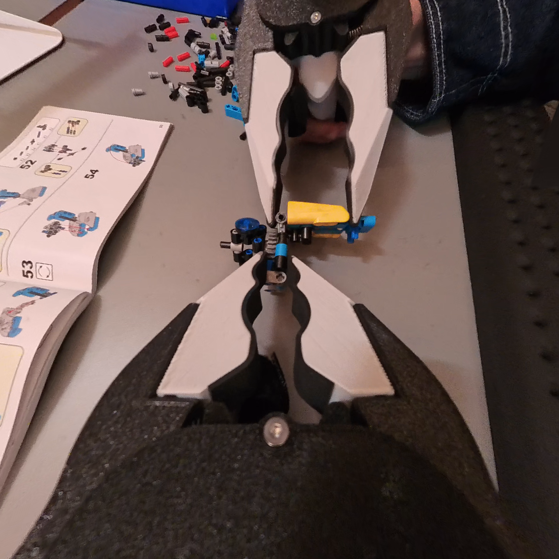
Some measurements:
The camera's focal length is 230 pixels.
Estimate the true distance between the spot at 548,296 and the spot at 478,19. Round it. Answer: Approx. 24 cm.
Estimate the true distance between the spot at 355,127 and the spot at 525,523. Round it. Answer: Approx. 23 cm.
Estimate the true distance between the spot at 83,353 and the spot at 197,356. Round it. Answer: Approx. 13 cm.
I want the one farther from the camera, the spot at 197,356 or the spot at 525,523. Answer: The spot at 525,523.
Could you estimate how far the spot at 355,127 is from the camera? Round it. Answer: Approx. 13 cm.
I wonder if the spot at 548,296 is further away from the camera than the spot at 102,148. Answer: Nope.
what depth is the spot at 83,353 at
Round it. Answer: Approx. 15 cm.
